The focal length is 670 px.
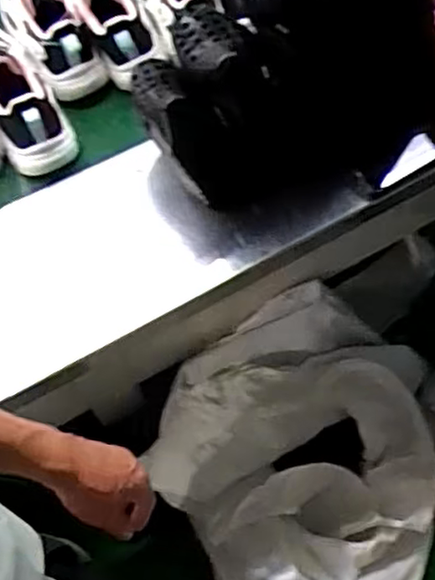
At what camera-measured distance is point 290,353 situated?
1.296m

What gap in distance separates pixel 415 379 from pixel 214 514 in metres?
0.476

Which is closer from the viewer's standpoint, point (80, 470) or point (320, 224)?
point (80, 470)

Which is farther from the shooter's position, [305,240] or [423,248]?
[423,248]

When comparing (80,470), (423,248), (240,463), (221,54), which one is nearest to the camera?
(80,470)

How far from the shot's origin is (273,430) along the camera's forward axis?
1.171m

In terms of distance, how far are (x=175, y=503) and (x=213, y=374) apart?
0.243 meters

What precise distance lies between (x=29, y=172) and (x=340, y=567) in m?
0.825

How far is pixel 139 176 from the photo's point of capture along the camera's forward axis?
0.888m

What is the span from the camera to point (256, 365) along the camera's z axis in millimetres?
1207

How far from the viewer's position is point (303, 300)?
1.277 meters

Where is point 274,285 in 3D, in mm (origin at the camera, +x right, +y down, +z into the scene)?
(109, -7, 1273)

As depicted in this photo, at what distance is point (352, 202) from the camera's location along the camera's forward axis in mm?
822

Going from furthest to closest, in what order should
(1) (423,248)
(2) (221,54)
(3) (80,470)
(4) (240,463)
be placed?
(1) (423,248) → (4) (240,463) → (2) (221,54) → (3) (80,470)

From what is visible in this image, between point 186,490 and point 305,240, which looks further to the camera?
point 186,490

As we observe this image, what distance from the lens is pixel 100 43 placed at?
3.033ft

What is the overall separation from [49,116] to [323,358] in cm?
67.4

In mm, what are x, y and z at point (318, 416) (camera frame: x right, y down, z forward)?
(189, 239, 1238)

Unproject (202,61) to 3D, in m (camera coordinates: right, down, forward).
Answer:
(-0.014, -0.230, 0.704)

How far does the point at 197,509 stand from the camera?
1180 mm

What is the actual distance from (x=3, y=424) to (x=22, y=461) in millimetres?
33

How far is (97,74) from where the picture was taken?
0.969m

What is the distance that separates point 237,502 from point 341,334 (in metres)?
0.382
